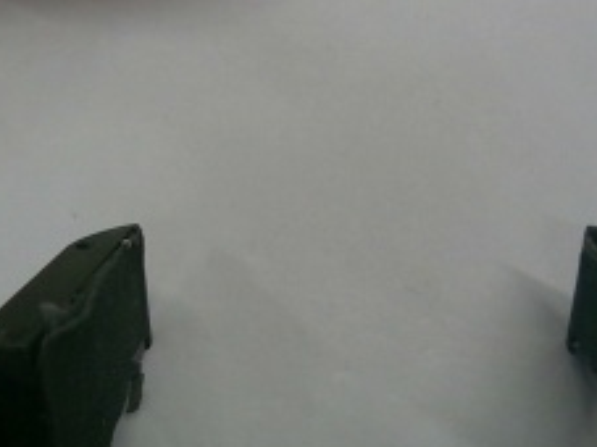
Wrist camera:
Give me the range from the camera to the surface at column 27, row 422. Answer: ~61 millimetres
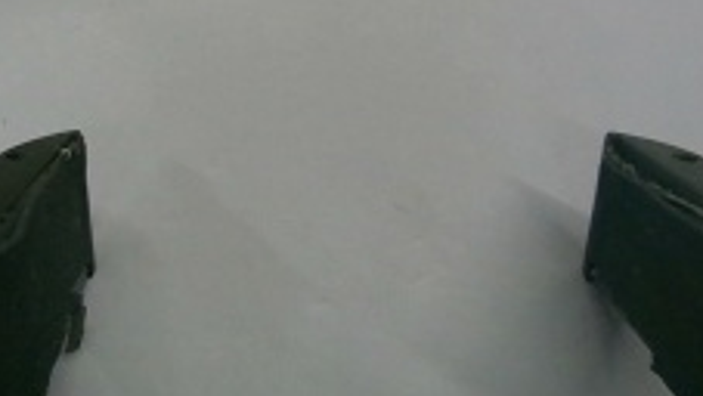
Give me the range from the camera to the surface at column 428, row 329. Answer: ~109 millimetres
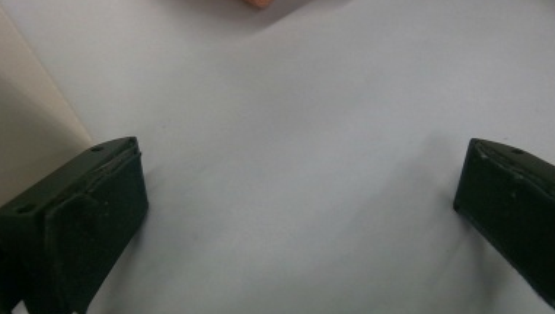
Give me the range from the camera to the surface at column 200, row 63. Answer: ~117 millimetres
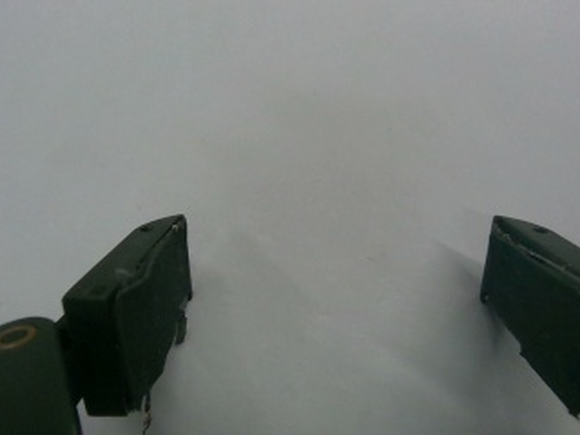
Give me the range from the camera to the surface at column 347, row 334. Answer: ~103 millimetres
